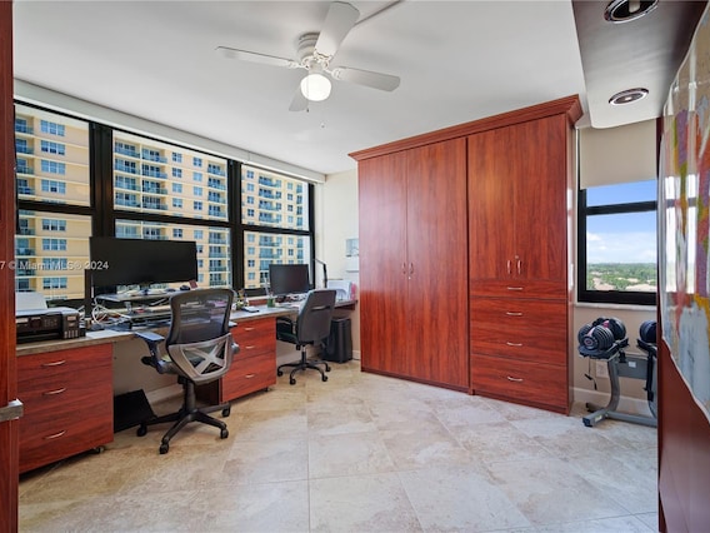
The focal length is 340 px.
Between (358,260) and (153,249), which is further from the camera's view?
(358,260)

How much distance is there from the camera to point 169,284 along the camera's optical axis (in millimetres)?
3289

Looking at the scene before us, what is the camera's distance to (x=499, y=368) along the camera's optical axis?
10.3 feet

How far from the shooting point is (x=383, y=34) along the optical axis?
1.97m

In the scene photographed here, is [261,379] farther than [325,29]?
Yes

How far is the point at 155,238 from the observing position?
3.32 m

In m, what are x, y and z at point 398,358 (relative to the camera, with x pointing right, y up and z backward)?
(0.47, -1.01, -3.77)

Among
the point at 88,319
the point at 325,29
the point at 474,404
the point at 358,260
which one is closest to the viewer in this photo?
the point at 325,29

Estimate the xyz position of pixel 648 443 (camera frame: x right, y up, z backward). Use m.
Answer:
(2.03, -1.23, -2.42)

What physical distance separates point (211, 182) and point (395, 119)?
212 cm

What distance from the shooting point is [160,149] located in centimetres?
335

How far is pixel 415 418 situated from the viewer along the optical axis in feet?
9.20

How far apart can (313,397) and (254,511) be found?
1523 mm

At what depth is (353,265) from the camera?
4.71 metres

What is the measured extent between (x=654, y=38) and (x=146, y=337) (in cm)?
289

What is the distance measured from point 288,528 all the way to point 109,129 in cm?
332

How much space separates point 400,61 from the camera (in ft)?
7.33

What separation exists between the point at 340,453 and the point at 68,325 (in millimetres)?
1951

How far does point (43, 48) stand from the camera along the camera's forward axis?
6.60 feet

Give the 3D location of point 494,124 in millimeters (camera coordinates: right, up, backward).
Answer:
(1247, 1274, -3094)

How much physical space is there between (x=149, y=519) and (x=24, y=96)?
286cm

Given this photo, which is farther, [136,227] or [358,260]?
[358,260]

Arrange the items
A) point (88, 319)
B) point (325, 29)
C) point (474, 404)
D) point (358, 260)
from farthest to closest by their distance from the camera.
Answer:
point (358, 260) → point (474, 404) → point (88, 319) → point (325, 29)
